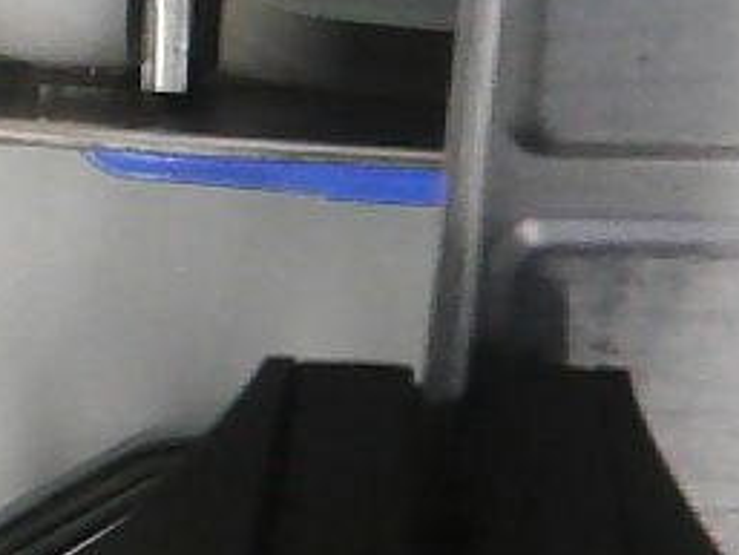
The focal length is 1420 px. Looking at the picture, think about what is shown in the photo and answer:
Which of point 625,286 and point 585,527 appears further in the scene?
point 625,286

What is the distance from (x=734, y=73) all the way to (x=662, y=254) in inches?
0.80

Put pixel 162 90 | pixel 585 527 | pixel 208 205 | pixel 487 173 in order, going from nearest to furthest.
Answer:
1. pixel 585 527
2. pixel 487 173
3. pixel 162 90
4. pixel 208 205

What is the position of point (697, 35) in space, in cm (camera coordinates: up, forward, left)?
(2.5, 14.1, -3.3)

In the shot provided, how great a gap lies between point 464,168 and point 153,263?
2.861ft

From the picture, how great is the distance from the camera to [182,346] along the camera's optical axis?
101.3cm

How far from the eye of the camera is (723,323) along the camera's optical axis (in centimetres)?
15.1

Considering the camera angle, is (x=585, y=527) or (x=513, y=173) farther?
(x=513, y=173)

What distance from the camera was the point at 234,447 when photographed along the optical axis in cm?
10.6

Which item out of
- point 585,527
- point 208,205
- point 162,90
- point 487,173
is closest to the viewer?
point 585,527

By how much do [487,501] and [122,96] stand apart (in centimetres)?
15.5

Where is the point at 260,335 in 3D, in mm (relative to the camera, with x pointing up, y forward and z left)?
(-40, 1013, 77)

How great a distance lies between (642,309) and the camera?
0.148m

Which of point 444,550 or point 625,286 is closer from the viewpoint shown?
point 444,550

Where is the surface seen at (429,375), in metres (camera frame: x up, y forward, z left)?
(-0.009, 0.125, -0.005)

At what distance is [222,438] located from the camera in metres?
0.108

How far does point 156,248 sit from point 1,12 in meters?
0.750

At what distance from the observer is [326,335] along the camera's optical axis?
1015 mm

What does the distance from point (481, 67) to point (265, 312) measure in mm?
886

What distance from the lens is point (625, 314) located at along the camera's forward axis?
14.8cm

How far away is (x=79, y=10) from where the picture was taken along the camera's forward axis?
0.236 m

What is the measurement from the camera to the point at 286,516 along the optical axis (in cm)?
10.0

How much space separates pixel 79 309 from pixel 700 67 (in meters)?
0.893
